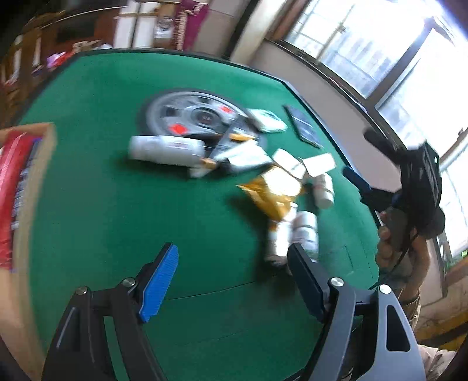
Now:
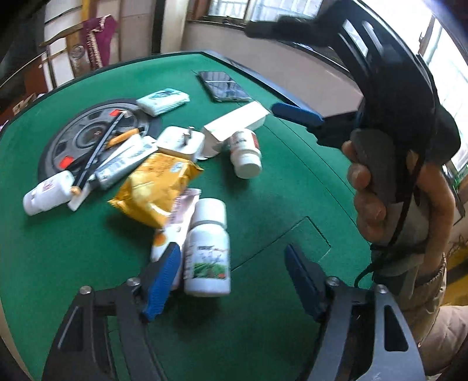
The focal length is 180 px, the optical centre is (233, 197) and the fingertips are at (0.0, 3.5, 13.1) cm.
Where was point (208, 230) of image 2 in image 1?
[310, 232]
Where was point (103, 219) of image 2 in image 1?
[225, 196]
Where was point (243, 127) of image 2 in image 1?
[324, 171]
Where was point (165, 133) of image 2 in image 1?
[278, 153]
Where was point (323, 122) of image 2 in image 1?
[370, 191]
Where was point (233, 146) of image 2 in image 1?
[318, 183]
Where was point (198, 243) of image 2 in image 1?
[306, 237]
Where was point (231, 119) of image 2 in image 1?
[317, 162]
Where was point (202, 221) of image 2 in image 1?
[307, 225]
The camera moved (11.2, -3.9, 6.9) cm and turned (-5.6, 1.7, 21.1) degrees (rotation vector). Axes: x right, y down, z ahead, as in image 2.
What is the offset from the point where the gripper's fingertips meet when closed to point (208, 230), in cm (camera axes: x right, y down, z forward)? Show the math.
Same point in image 1: (310, 232)
Lens distortion: too large to triangulate
Depth by eye ≈ 13.5 cm
Right of the camera = (x - centre x) × depth / focal length = (208 - 233) × 13.5 / 180 = -1.9 cm
Down from the camera = (y - centre y) × depth / focal length = (230 - 197) × 13.5 / 180 = 2.5 cm
From the fingertips = (right, down, depth) - fingertips = (-1.9, 2.5, 13.5) - (0.0, 3.5, 13.1) = (-1.9, -1.0, 0.4) cm
Between the fingers? maybe
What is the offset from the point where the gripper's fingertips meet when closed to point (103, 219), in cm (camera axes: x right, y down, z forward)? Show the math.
Same point in image 1: (225, 196)
Lens distortion: too large to triangulate
Depth by eye ≈ 14.8 cm
Right of the camera ≈ -13.2 cm
Down from the camera ≈ 2.3 cm
From the fingertips = (right, down, depth) - fingertips = (-13.2, 2.3, 14.8) - (0.0, 3.5, 13.1) = (-13.2, -1.2, 1.7) cm
Between the fingers? no
